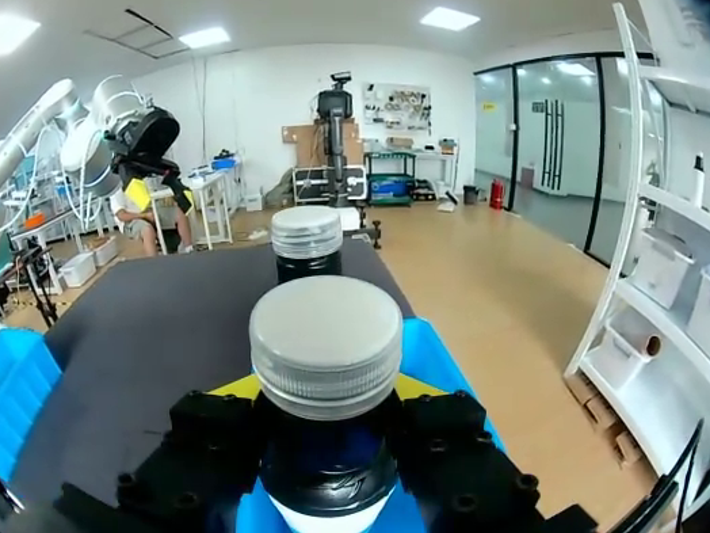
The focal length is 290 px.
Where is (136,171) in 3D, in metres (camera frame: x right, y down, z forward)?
(-0.295, -0.132, 0.291)

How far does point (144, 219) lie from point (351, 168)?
2393mm

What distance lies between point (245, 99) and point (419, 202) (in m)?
3.034

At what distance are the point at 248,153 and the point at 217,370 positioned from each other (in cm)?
425.8

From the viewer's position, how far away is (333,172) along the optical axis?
2423 millimetres

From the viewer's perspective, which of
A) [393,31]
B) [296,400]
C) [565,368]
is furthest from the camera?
[393,31]

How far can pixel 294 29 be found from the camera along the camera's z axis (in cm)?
275.7

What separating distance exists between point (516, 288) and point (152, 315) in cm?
224.5

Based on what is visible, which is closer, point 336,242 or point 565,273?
point 336,242

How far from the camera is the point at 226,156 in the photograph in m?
3.313

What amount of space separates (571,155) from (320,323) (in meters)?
3.755

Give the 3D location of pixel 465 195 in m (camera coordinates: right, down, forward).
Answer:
(1.699, -1.080, 4.087)

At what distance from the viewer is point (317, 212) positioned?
15.9 centimetres

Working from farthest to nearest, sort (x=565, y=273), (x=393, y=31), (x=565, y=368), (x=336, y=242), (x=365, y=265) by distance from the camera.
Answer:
1. (x=393, y=31)
2. (x=565, y=273)
3. (x=565, y=368)
4. (x=365, y=265)
5. (x=336, y=242)

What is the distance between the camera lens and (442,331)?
1.604 metres

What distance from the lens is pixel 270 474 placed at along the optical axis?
0.266ft

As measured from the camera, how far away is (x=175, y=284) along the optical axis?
1.588 ft

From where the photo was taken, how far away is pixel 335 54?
3.450 m

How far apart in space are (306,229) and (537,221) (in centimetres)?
407.6

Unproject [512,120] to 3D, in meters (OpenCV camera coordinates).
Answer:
(2.319, -2.124, 3.316)

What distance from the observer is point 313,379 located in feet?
0.221

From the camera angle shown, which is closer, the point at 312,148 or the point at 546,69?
the point at 546,69

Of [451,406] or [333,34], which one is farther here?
[333,34]
